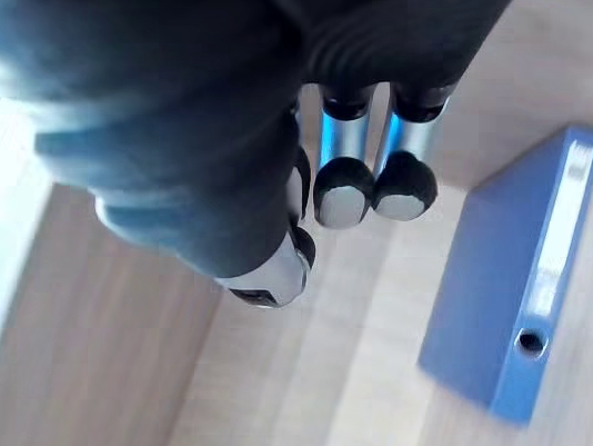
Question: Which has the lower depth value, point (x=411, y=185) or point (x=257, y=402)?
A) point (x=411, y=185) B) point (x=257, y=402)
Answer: A)

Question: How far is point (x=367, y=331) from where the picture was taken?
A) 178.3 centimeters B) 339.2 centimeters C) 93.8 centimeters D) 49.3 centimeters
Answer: D)

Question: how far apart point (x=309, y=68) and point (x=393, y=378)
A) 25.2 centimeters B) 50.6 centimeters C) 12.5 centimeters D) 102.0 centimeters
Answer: B)

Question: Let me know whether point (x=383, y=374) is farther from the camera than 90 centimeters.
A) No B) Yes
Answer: A)

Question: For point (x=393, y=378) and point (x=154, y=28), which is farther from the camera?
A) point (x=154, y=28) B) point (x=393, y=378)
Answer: B)

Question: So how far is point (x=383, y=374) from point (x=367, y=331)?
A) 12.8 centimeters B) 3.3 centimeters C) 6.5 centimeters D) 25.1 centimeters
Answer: C)

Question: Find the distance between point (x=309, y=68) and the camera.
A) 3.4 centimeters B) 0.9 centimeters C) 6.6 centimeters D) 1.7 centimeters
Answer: C)

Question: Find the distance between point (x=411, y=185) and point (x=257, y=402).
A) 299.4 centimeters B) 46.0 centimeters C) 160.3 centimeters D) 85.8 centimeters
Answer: B)

